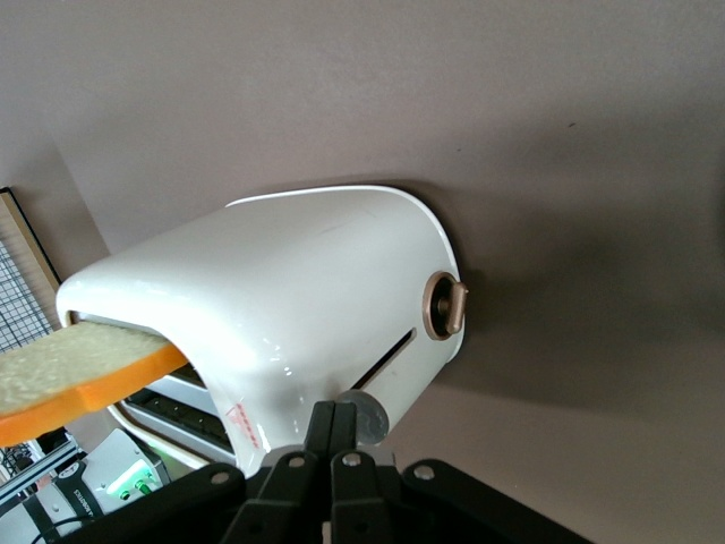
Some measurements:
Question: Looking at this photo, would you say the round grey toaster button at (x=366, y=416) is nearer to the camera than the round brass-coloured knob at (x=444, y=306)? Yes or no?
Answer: Yes

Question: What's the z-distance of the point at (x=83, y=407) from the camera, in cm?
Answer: 19.2

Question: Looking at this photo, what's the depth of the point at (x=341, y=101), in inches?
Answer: 11.2

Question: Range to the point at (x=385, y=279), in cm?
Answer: 21.8

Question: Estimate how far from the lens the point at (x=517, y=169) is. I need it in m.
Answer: 0.237

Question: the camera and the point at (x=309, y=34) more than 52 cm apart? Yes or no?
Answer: No

